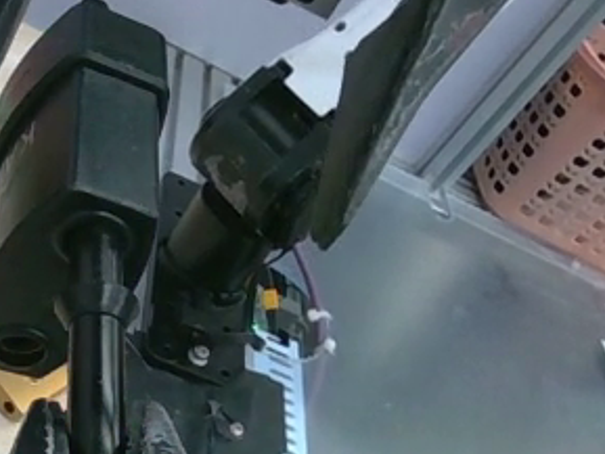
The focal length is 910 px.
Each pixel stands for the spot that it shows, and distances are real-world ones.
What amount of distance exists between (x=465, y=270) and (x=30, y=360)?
72.6cm

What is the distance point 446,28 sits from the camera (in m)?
0.231

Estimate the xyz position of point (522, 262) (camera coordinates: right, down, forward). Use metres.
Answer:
(0.205, 0.037, 0.938)

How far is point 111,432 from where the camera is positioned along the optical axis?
0.124 meters

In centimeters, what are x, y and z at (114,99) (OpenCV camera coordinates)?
(-3.3, -2.2, 15.6)

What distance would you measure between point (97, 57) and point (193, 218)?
0.433 m

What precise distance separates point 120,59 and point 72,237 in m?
0.037

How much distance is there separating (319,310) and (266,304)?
4.1 centimetres

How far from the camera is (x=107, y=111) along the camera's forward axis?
15.3cm

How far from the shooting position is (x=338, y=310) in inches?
27.52

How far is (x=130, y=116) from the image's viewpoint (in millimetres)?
156

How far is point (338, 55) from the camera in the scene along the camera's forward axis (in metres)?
0.544

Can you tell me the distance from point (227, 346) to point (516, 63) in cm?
45.2

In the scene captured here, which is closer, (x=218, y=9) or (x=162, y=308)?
(x=162, y=308)

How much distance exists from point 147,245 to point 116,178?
0.012m

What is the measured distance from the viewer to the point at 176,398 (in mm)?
532

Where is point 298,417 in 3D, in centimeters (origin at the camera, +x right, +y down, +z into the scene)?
(-0.4, 12.2, 58.3)

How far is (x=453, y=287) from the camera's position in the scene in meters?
0.826

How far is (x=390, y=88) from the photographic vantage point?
0.234m
